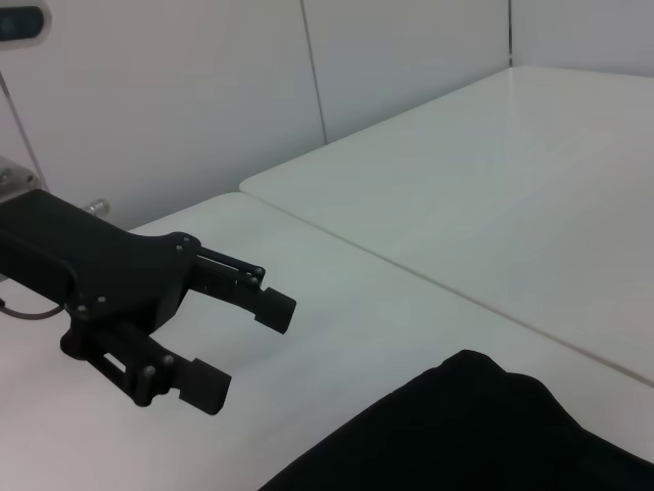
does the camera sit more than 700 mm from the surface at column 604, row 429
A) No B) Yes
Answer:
A
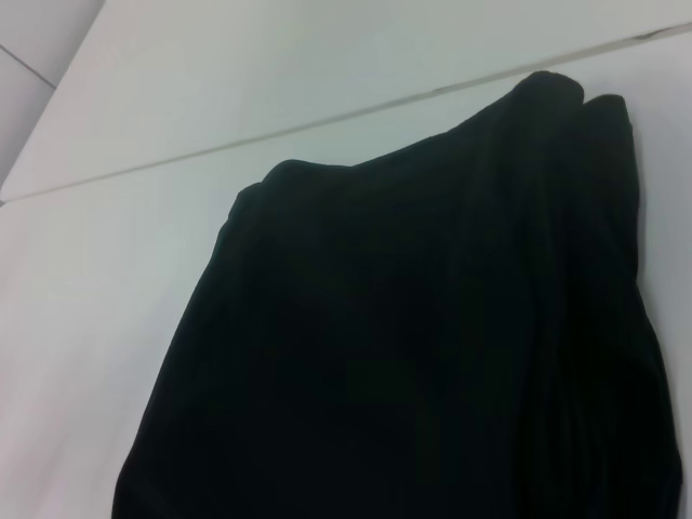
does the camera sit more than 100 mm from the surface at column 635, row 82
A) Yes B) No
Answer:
A
